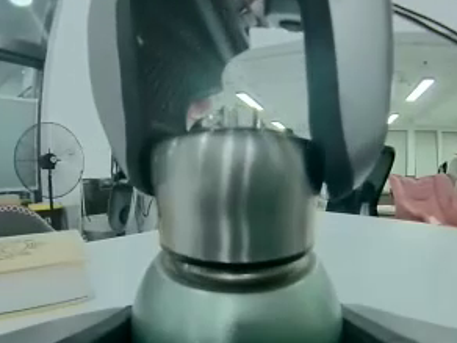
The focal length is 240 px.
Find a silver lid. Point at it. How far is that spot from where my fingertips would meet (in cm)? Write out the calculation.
Where the fingertips would meet: pixel (245, 304), depth ≈ 11.0 cm
Silver lid: pixel (233, 191), depth ≈ 5.9 cm
Forward = object depth − fingertip depth = 5.9 − 11.0 = -5.1 cm
Right of the fingertips ≈ -0.7 cm
Down from the fingertips ≈ -5.4 cm
Distance = √(forward² + right² + down²) = √((-5.1)² + (-0.7)² + (-5.4)²) = 7.5 cm
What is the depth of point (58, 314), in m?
0.172
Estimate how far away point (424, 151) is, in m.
3.750
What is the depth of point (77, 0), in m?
2.468
